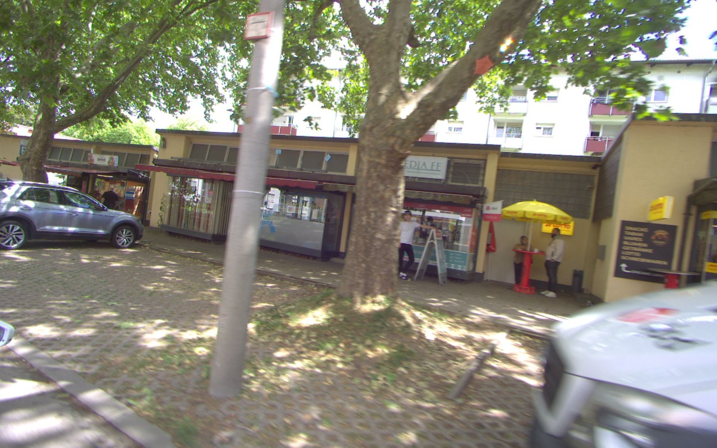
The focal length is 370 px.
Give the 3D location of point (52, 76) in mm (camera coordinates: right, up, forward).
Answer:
(-4832, 2381, 5790)

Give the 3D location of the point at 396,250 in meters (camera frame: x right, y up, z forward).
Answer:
(0.55, -0.24, 5.52)

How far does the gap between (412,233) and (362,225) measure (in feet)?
16.3

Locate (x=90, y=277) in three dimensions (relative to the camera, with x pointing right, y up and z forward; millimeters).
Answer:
(-5010, -787, 6844)

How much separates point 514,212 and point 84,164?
903 inches

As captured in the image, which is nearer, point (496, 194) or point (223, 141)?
point (496, 194)

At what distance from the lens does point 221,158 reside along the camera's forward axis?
14920 mm

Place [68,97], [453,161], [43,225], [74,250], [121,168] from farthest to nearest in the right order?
[121,168], [68,97], [453,161], [74,250], [43,225]

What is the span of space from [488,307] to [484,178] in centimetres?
475

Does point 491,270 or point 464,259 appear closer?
point 464,259

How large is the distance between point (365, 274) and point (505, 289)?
21.1 feet

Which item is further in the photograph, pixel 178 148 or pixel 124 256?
pixel 178 148

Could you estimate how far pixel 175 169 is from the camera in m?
12.8

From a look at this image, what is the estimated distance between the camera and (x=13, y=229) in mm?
8524

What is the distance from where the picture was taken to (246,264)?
9.81ft

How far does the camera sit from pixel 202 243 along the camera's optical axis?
14.0m

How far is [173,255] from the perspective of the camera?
35.1 ft

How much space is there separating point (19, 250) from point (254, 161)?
927 centimetres

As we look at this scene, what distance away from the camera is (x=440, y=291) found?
8.72 m

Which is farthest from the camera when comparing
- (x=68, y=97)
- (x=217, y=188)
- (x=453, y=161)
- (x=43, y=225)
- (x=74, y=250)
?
(x=68, y=97)

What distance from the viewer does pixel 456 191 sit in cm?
1011

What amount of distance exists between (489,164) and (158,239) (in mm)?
11852

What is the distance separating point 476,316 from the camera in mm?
6576
